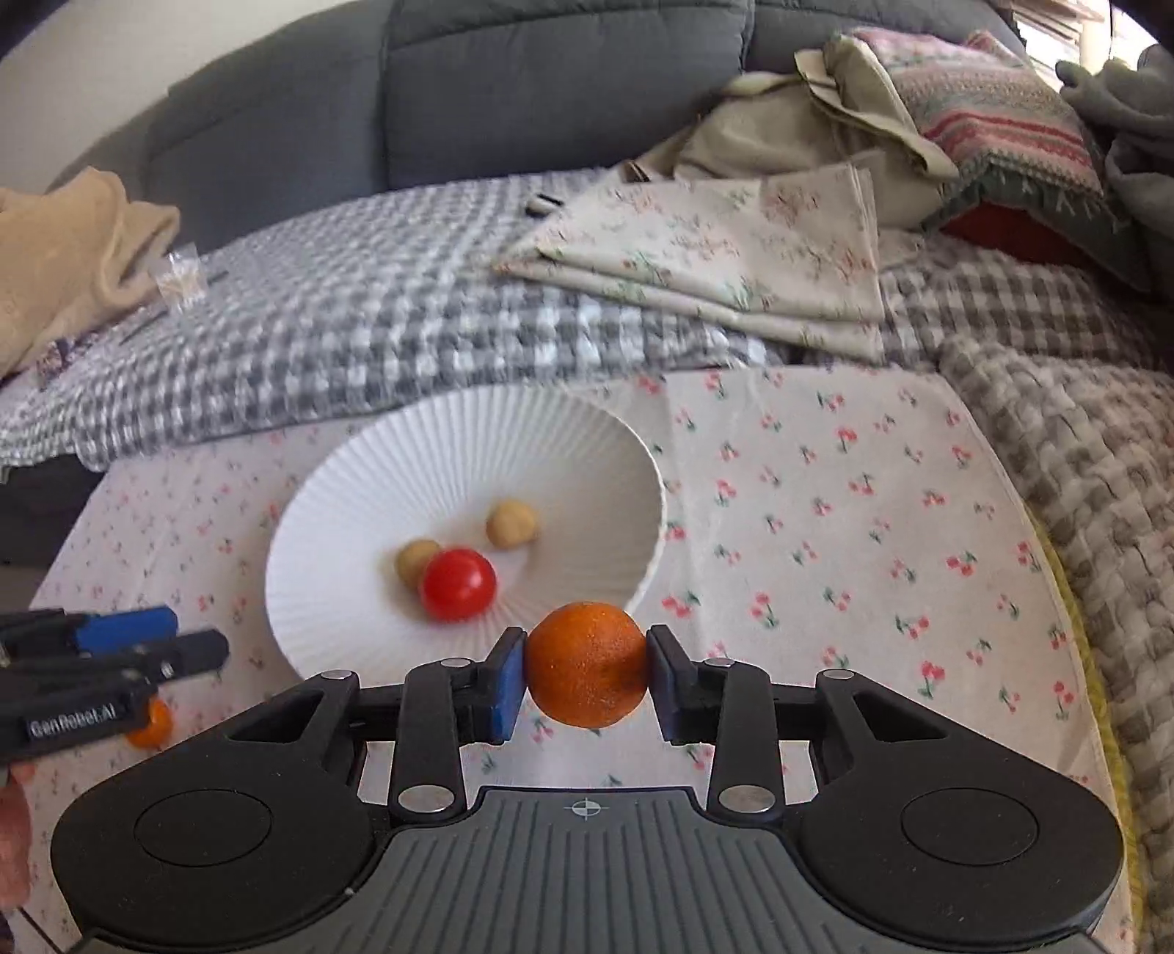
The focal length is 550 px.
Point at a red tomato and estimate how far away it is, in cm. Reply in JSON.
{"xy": [458, 584], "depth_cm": 25.6}
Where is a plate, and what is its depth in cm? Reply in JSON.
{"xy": [430, 468], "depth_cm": 32.8}
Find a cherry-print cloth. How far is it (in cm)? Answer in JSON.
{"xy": [845, 518], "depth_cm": 28.3}
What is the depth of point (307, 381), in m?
0.40
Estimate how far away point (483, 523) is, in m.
0.31
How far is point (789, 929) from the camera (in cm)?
3.6
